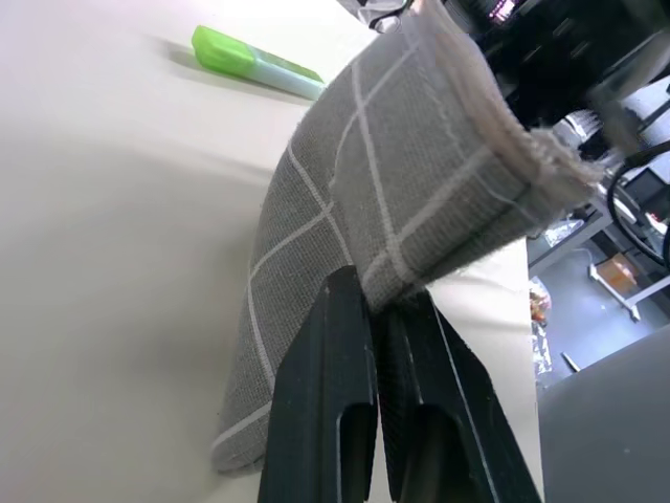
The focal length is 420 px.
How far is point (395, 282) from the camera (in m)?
0.071
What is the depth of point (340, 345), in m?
0.064
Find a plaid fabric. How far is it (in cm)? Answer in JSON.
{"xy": [408, 178], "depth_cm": 7.2}
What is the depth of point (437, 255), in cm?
6.7
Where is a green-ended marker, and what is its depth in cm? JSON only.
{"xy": [252, 63], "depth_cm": 30.2}
